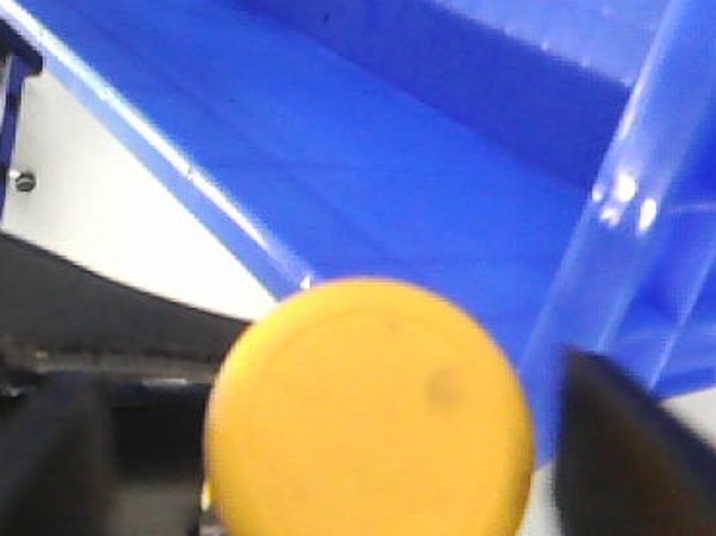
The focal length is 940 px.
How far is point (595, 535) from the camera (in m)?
0.103
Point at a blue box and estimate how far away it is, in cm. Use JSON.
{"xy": [649, 146], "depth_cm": 15.8}
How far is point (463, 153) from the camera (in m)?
0.388
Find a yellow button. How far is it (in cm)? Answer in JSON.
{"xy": [368, 446], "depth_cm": 9.8}
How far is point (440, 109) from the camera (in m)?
0.445
